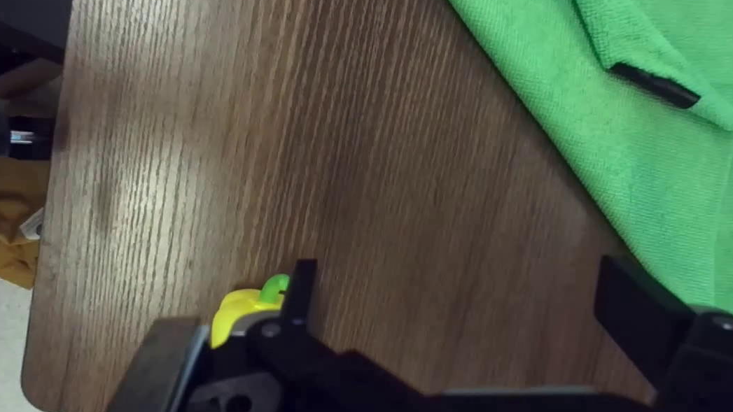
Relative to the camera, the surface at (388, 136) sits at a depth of 26.4 centimeters.
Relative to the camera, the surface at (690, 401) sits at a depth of 8.4 centimeters.
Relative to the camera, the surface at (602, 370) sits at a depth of 29.6 centimeters.
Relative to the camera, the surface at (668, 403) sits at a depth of 8.3 centimeters.
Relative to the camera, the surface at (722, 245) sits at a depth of 29.4 centimeters.
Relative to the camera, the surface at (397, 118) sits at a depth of 26.3 centimeters.
